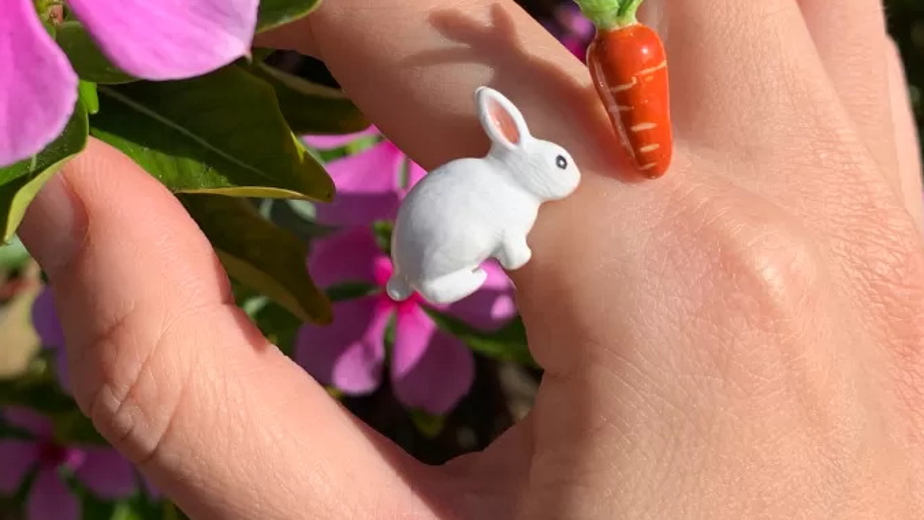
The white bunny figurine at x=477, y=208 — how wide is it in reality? about 1.3 cm
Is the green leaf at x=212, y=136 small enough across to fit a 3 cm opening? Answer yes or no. yes
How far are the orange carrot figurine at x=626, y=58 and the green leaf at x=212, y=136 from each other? about 4.5 cm
